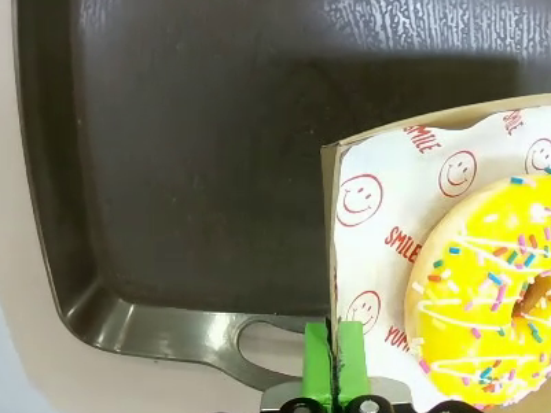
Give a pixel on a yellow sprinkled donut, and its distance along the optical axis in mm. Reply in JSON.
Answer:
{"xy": [511, 288], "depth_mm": 150}

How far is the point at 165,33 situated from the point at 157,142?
0.053 m

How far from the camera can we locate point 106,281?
0.276 meters

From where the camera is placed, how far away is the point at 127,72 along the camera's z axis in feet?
0.738

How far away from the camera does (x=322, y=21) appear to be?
0.207 m

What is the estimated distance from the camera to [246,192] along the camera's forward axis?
244 millimetres

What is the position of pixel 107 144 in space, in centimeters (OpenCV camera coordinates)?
(-8.5, -3.1, 24.1)

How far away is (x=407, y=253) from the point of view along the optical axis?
15.5 centimetres

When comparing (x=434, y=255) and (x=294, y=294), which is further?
(x=294, y=294)

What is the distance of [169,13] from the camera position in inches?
8.34

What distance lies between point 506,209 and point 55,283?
0.728 ft

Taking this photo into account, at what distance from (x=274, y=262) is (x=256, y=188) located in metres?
0.042

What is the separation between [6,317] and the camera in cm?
30.0

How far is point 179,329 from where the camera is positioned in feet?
0.893

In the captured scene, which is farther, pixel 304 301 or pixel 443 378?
pixel 304 301

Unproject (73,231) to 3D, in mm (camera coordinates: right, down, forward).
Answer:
(-110, 13, 255)

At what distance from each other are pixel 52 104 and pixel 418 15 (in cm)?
17.8

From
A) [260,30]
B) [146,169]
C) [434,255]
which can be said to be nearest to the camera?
[434,255]
